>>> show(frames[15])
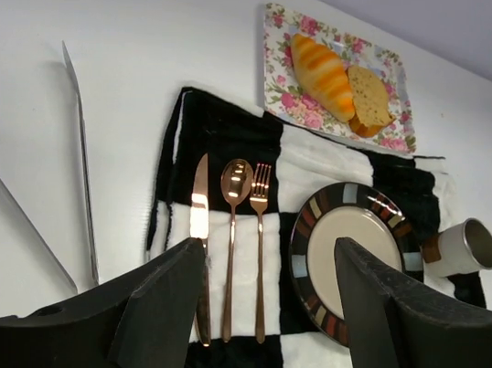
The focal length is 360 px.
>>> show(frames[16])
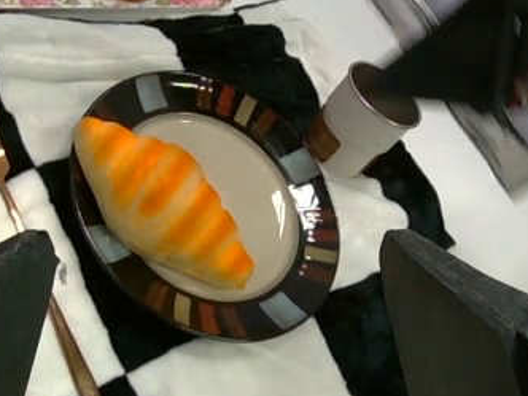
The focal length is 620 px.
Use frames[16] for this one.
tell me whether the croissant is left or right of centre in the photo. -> left
